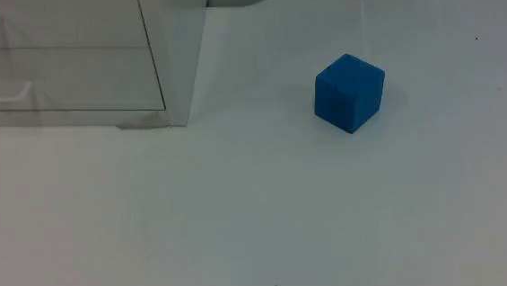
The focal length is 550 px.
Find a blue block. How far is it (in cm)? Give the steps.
Position in the image: (350, 85)
Endpoints: (332, 124), (363, 61)
Size in pixels = √((363 - 332)² + (124 - 61)²) = 70 px
True size ≈ 6.9 cm
Distance = focal length × true size / size in pixels = 550 × 6.9 / 70 = 54.2 cm
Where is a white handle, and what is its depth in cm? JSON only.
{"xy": [25, 90], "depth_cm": 54.1}
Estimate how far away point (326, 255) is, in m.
0.467
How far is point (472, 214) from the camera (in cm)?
49.1
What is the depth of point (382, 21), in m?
0.688
